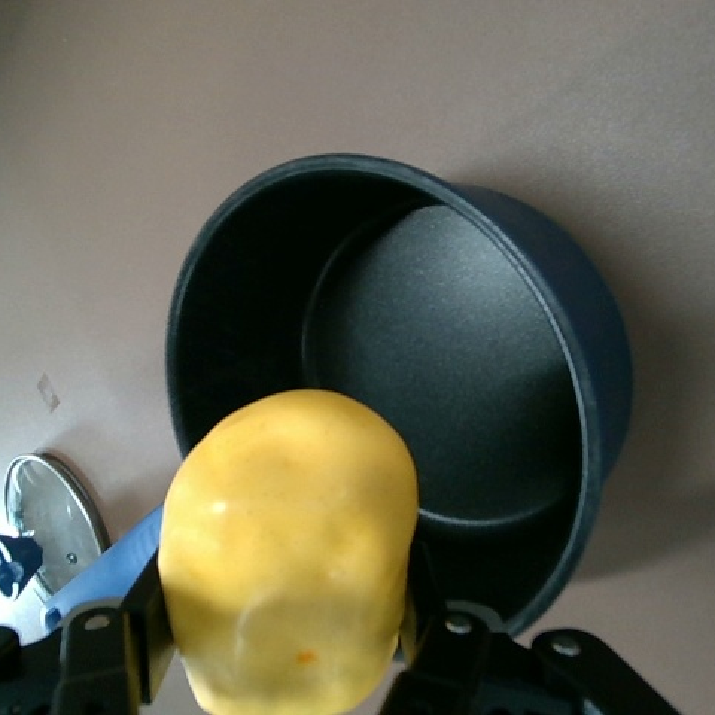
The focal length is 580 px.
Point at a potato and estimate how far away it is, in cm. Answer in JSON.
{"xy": [291, 548], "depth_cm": 12.0}
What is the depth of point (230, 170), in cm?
32.1
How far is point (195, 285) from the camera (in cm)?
23.7
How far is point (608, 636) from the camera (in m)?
0.241
